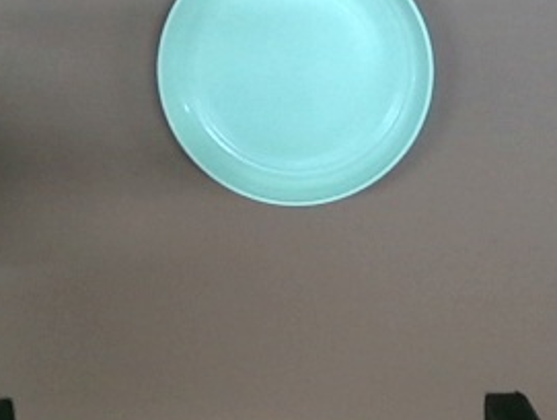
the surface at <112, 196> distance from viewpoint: 24.8 inches.
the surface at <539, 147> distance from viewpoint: 23.4 inches.
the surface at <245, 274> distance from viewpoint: 25.5 inches.
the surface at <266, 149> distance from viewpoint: 23.6 inches.
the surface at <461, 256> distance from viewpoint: 24.8 inches.
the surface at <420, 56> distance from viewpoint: 22.0 inches.
